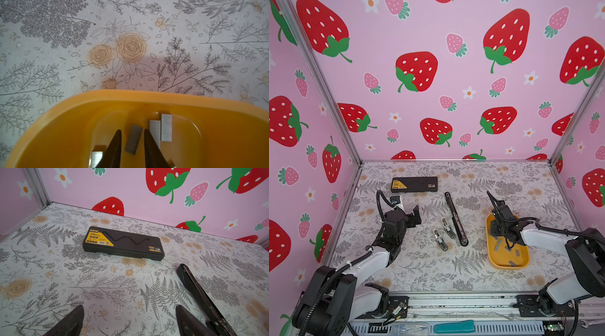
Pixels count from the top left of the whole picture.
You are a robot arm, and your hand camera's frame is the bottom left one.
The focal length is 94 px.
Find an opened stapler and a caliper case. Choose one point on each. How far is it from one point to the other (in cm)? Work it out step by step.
Opened stapler: at (200, 294), depth ≈ 23.0 cm
Caliper case: at (123, 243), depth ≈ 29.4 cm
Difference across the image ≈ 23.0 cm
Depth difference = 29.4 - 23.0 = 6.4 cm
Total distance = √(difference across the image² + depth difference²) = √(23.0² + 6.4²) = 23.9 cm
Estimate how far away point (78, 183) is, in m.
0.388
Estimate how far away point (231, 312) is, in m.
0.246
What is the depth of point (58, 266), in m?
0.234
